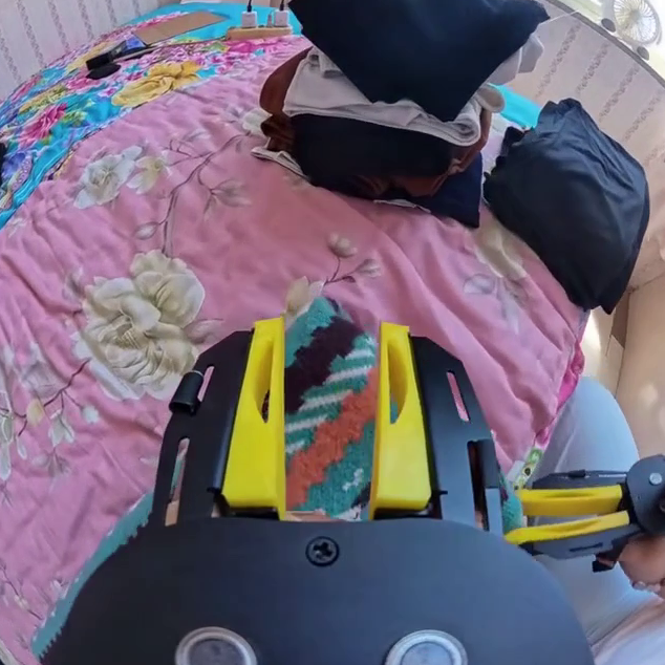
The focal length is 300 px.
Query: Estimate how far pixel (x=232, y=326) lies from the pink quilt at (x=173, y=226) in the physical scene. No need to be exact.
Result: A straight line from the pink quilt at (x=173, y=226) to pixel (x=232, y=326) would be 17 centimetres long.
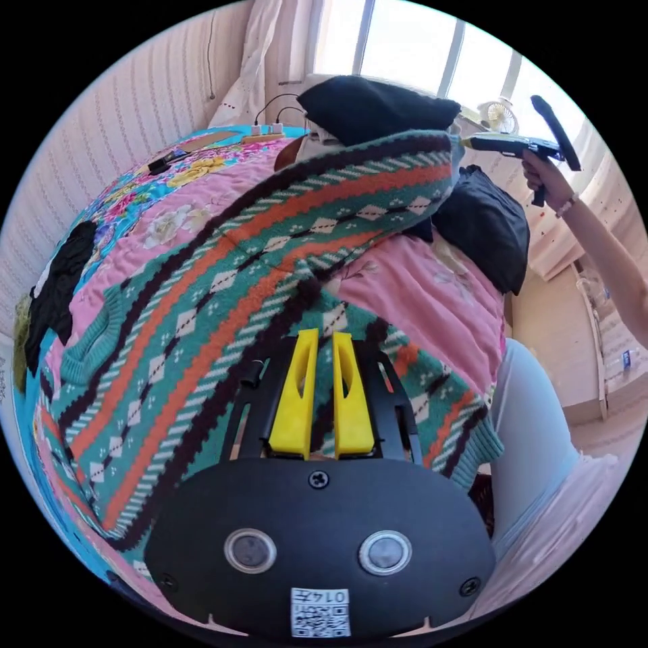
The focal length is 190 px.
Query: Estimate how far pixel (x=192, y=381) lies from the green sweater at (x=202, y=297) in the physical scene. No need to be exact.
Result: A straight line from the green sweater at (x=202, y=297) to pixel (x=192, y=381) would be 11 centimetres long.
